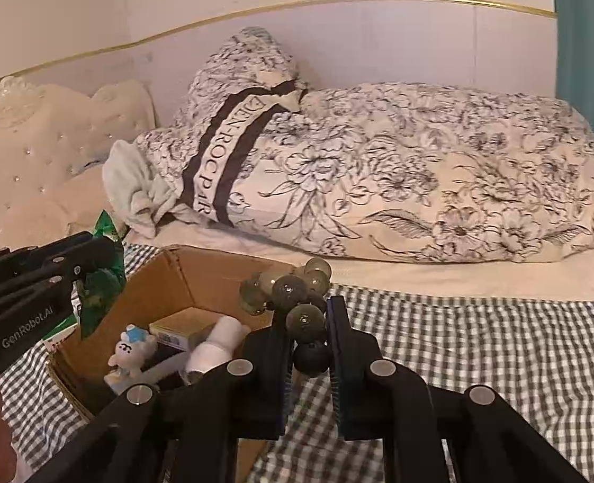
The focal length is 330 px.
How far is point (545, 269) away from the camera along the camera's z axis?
1.647 feet

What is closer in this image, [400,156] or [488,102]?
[400,156]

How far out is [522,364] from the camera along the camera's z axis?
35.9 cm

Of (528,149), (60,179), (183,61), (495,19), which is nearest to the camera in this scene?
(528,149)

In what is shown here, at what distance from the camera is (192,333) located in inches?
16.32

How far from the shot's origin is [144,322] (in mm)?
429

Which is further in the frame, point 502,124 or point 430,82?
point 430,82

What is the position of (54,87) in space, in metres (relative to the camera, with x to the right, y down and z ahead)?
(-1.147, -0.691, 1.088)

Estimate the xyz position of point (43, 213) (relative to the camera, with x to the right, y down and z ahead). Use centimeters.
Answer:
(-67.2, -6.0, 67.0)

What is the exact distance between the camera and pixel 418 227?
0.55 meters

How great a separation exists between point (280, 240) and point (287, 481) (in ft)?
1.47

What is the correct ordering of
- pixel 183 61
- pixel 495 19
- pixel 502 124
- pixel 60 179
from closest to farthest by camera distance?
1. pixel 502 124
2. pixel 495 19
3. pixel 60 179
4. pixel 183 61

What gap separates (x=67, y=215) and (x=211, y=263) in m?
0.54

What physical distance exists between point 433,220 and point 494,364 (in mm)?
276

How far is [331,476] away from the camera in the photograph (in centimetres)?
28.7

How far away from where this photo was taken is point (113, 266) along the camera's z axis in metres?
0.19

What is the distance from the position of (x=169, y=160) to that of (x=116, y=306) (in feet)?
1.41

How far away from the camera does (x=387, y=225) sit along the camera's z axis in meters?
0.57

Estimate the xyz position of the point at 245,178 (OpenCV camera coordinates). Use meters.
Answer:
(-0.101, -0.124, 0.632)

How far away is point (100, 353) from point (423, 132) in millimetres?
750

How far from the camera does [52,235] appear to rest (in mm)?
627

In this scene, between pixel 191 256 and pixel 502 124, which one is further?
pixel 502 124
